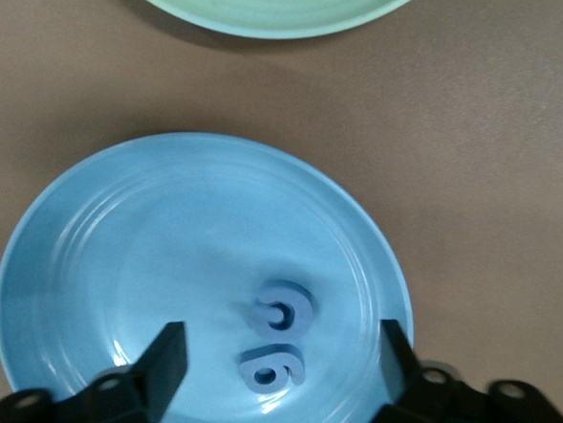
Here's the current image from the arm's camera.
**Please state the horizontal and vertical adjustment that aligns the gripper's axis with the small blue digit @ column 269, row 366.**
Move 0.9 centimeters left and 3.3 centimeters down.

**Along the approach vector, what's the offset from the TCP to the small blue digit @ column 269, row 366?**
It's 2.6 centimeters.

